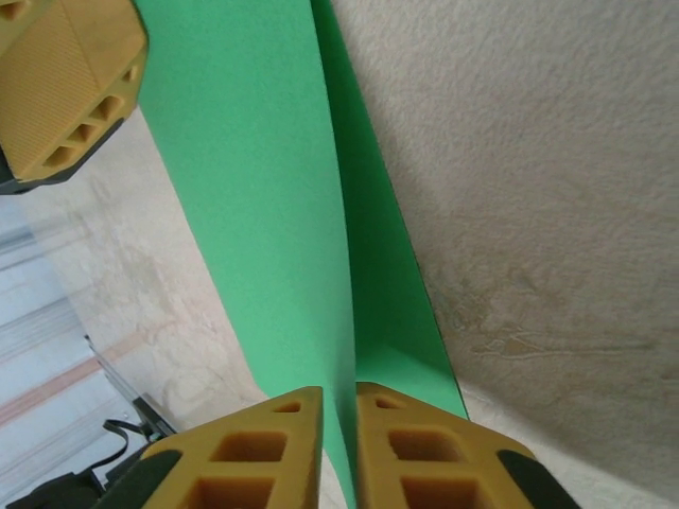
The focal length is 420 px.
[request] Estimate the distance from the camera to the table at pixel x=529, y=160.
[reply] Approximately 63 mm
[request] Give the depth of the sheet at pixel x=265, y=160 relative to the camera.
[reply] Approximately 105 mm
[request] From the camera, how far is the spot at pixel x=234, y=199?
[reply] Approximately 125 mm
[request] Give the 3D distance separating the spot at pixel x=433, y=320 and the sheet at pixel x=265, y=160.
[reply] Approximately 56 mm
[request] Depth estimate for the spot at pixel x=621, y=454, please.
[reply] Approximately 74 mm
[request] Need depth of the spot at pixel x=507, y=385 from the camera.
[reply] Approximately 85 mm
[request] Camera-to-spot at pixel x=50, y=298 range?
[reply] Approximately 606 mm
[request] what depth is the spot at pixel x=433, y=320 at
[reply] Approximately 90 mm
